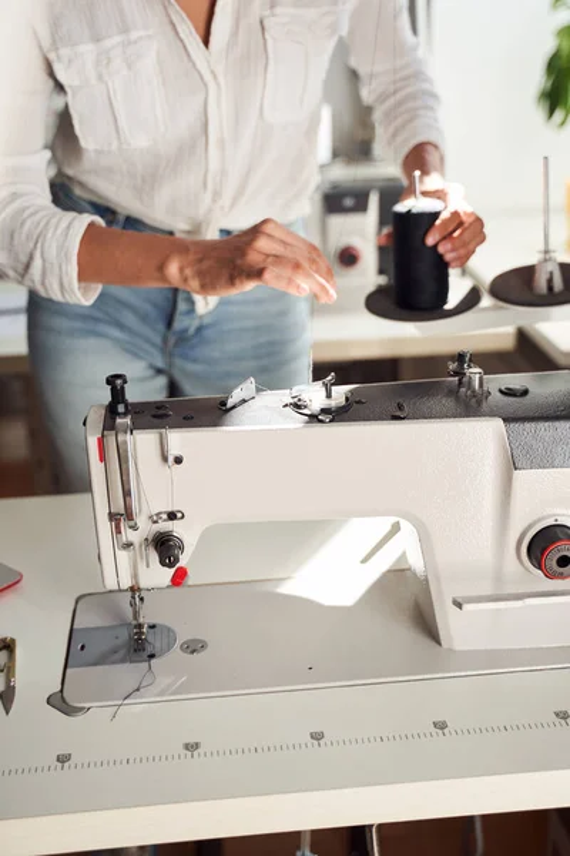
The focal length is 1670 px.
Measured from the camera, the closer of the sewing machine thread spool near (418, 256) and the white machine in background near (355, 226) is the sewing machine thread spool.
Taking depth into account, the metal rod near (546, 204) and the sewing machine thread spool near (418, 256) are 0.15m apart.
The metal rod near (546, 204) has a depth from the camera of 1.70m.
